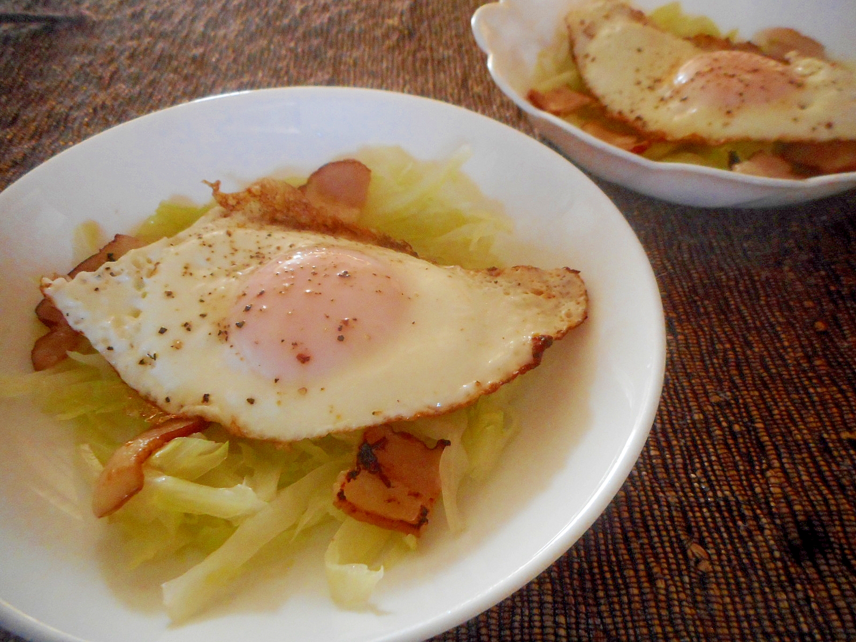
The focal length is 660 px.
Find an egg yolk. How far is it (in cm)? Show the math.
Location: (314, 313)
Endpoints: (229, 339), (400, 286)
Size in the image = sqrt((400 - 229)**2 + (339 - 286)**2) = 179 px
Real size ~ 4.2 cm
Depth = focal length * real size / size in the image = 660 * 4.2 / 179 = 15.5 cm
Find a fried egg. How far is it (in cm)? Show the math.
Location: (312, 323)
Endpoints: (46, 293), (577, 323)
Size in the image = sqrt((577 - 46)**2 + (323 - 293)**2) = 532 px
Real size ~ 12.5 cm
Depth = focal length * real size / size in the image = 660 * 12.5 / 532 = 15.5 cm
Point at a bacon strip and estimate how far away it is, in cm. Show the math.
Location: (58, 321)
Endpoints: (33, 369), (121, 234)
Size in the image = sqrt((121 - 33)**2 + (369 - 234)**2) = 161 px
Real size ~ 4.0 cm
Depth = focal length * real size / size in the image = 660 * 4.0 / 161 = 16.4 cm
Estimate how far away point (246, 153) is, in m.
0.198
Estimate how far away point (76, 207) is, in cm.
17.6
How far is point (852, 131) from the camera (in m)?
0.212
